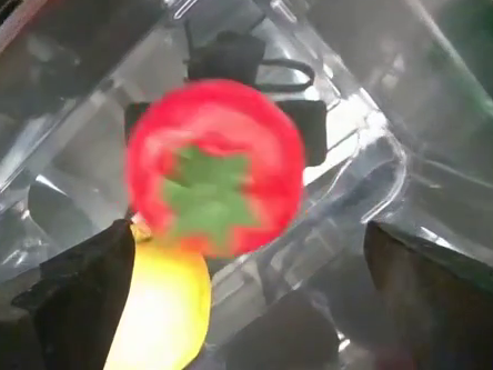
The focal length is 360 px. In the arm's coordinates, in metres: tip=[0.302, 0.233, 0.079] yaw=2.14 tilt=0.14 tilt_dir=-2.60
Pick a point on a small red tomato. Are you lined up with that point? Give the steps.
Small red tomato: at (215, 179)
Where the gripper would land: (249, 222)
Gap right in the picture ≈ -0.012 m
Gap up in the picture ≈ 0.015 m
Picture right, in the arm's axes = (cos(yaw), sin(yaw)) = (cos(2.14), sin(2.14)) = (-0.539, 0.842)
Picture up, in the arm's axes = (-sin(yaw), cos(yaw)) = (-0.842, -0.539)
Move = gap right × picture right + gap up × picture up = -0.012 × (-0.539, 0.842) + 0.015 × (-0.842, -0.539) = (-0.006, -0.018) m
Target = tip + move = (0.302, 0.233) + (-0.006, -0.018) = (0.296, 0.215) m
Distance to move = √((-0.006)² + (-0.018)²) = 0.019 m
Lined up (within 0.02 m)? 0.019 < 0.02, so yes
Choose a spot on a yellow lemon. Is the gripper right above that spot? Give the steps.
Yellow lemon: at (163, 310)
Where the gripper would land: (249, 222)
Gap right in the picture ≈ -0.033 m
Gap up in the picture ≈ -0.043 m
Picture right, in the arm's axes = (cos(yaw), sin(yaw)) = (cos(2.14), sin(2.14)) = (-0.539, 0.842)
Picture up, in the arm's axes = (-sin(yaw), cos(yaw)) = (-0.842, -0.539)
Move = gap right × picture right + gap up × picture up = -0.033 × (-0.539, 0.842) + (-0.043) × (-0.842, -0.539) = (0.054, -0.005) m
Target = tip + move = (0.302, 0.233) + (0.054, -0.005) = (0.356, 0.228) m
Distance to move = √(0.054² + (-0.005)²) = 0.054 m
Lined up (within 0.02 m)? 0.054 ≥ 0.02, so no
